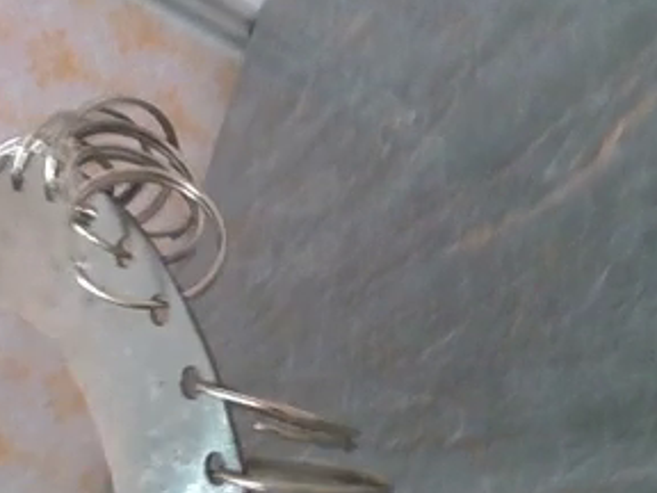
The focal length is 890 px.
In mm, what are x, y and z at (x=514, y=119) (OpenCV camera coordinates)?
(91, -62, 473)

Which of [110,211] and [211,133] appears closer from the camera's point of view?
[110,211]

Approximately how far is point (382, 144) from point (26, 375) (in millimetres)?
399

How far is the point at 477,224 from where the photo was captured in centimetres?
46.0

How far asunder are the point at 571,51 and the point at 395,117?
136 millimetres

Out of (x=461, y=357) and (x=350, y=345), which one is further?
(x=350, y=345)

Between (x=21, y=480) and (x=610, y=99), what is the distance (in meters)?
0.57

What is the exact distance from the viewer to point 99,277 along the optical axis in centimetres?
12.7

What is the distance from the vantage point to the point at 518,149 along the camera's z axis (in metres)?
0.46

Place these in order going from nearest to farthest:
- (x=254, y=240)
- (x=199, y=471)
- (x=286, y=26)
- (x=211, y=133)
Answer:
(x=199, y=471)
(x=254, y=240)
(x=286, y=26)
(x=211, y=133)

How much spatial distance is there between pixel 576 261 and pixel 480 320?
54 millimetres

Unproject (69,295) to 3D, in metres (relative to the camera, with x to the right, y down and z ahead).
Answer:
(-0.040, 0.007, 0.133)

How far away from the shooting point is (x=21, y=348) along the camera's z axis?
2.508 ft

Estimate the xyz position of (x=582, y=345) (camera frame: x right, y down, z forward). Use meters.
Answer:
(0.099, 0.040, 0.374)

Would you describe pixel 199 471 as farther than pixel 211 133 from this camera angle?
No

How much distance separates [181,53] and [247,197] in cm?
26.0

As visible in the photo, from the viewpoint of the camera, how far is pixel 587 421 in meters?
0.35

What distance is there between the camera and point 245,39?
92.0 centimetres

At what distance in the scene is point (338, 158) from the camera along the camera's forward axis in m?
0.61

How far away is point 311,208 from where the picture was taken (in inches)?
24.02

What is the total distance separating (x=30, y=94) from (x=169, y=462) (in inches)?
29.62

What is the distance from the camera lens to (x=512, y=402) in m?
0.39

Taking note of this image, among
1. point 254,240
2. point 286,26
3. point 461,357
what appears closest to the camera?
point 461,357
